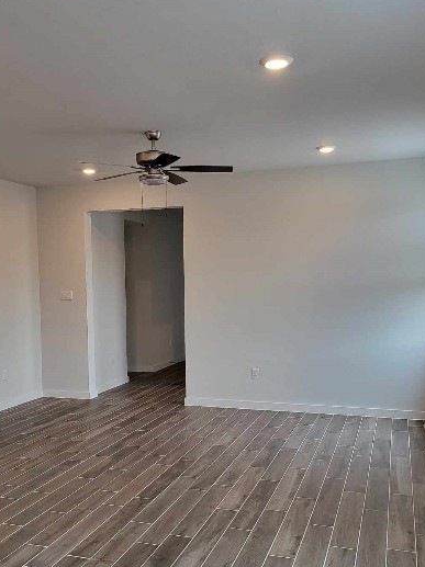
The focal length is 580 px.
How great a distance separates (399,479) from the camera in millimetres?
4016

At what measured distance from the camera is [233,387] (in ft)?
20.8

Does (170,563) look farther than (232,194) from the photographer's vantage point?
No

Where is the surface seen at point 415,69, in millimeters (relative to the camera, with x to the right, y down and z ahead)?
(1091, -1148, 3292)

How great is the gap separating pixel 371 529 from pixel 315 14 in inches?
103

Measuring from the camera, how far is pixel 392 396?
5819mm

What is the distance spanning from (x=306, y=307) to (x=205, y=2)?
13.1 feet

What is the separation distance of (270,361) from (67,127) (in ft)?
10.6

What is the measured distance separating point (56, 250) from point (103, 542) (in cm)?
446

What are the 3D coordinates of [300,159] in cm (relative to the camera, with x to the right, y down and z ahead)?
(83, -117, 567)

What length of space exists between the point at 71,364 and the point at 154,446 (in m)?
2.46

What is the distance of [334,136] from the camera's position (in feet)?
15.6

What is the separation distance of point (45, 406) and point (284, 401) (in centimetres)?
268

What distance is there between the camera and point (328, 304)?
6.00m

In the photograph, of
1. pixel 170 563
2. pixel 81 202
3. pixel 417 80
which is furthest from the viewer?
pixel 81 202

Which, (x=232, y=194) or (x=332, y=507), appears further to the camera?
(x=232, y=194)

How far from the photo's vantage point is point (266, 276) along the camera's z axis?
6170mm

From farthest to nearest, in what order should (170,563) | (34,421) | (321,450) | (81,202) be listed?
(81,202) > (34,421) > (321,450) > (170,563)

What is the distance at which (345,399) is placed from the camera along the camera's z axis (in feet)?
19.6

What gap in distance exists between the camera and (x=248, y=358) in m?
6.27

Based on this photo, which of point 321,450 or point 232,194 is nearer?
point 321,450

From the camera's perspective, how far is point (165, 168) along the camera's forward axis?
4.60m

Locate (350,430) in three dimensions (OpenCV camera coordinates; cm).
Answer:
(127, 135, 535)
